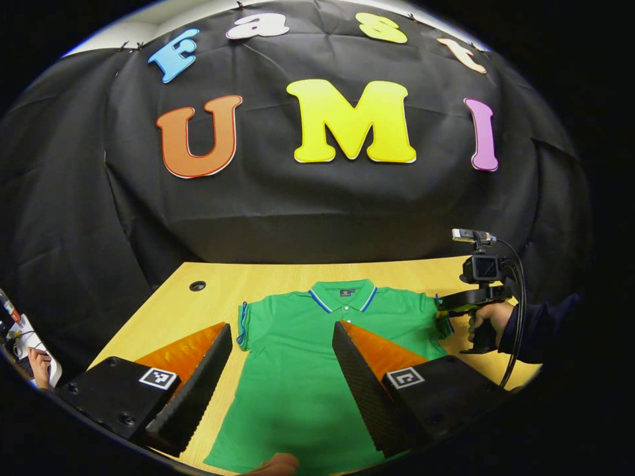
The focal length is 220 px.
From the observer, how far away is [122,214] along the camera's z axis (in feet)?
1.752

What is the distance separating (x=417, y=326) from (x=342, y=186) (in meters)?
0.449

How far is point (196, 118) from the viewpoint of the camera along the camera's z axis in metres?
0.502

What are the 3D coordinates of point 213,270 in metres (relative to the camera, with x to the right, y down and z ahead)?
(-0.351, 0.124, 0.647)

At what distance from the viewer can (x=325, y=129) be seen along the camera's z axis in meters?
0.524

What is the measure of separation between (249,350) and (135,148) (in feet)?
2.625

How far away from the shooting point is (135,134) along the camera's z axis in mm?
444

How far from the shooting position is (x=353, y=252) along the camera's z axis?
0.667 metres

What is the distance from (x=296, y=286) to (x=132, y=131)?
2.755 ft

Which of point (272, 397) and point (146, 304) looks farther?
point (146, 304)

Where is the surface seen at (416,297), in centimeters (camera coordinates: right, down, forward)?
(26.3, 17.2, 49.0)

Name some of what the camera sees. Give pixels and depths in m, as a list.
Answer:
- collar [343, 295]: 0.519 m

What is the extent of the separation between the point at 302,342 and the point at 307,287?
212 mm

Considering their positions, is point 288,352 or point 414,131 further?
point 414,131

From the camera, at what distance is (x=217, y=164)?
22.10 inches

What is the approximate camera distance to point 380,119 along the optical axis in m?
0.499

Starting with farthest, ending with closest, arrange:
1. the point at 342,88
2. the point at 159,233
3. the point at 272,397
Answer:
the point at 159,233, the point at 342,88, the point at 272,397

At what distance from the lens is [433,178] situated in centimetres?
54.6
